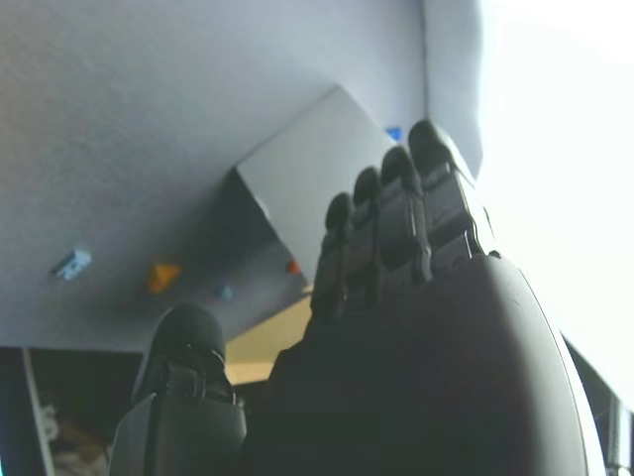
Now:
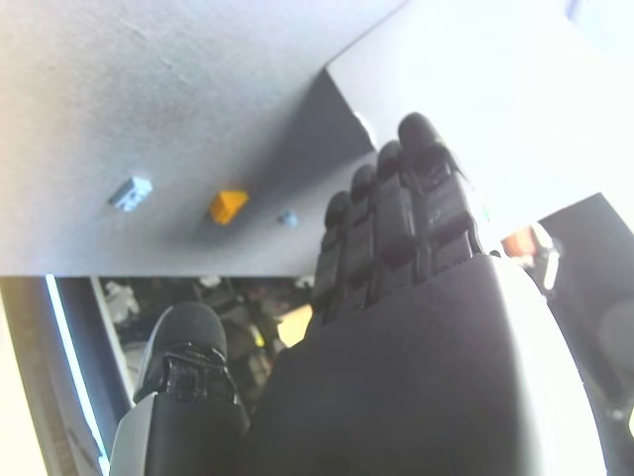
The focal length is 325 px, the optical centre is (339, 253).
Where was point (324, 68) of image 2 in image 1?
[234, 168]
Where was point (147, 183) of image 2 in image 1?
[87, 256]
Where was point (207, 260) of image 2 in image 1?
[143, 331]
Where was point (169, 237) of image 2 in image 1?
[105, 308]
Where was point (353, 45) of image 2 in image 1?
[253, 153]
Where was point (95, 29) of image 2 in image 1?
[56, 144]
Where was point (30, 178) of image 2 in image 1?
out of view
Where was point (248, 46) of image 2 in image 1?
[170, 154]
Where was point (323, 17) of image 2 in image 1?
[226, 136]
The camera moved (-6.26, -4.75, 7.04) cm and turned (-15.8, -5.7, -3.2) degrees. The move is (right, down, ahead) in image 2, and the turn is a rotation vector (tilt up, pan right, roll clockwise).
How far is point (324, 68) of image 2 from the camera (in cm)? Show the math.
Same point in image 1: (234, 168)
Lens distortion: small
Without the rotation = (234, 168) rotated by (15.8, 5.7, 3.2) degrees = (266, 60)
Parallax in x = 266 - 324 = -58 px
Pixels from centre = 266 - 339 = -73 px
Depth = (focal length · move right - pixels from centre · move ahead) / parallax = (325 · (-6.26) - (-73) · 7.04) / (-58) = (-2034.5 - (-513.92)) / (-58) = -1520.58 / (-58) = 26.2 cm
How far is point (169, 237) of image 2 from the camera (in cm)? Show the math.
Same point in image 1: (105, 308)
Lens distortion: small
Without the rotation = (105, 308) rotated by (15.8, 5.7, 3.2) degrees = (151, 206)
Parallax in y = 206 - 237 = -31 px
Pixels from centre = 206 - 253 = -47 px
Depth = (focal length · move down - pixels from centre · move ahead) / parallax = (325 · (-4.75) - (-47) · 7.04) / (-31) = (-1543.75 - (-330.88)) / (-31) = -1212.87 / (-31) = 39.1 cm
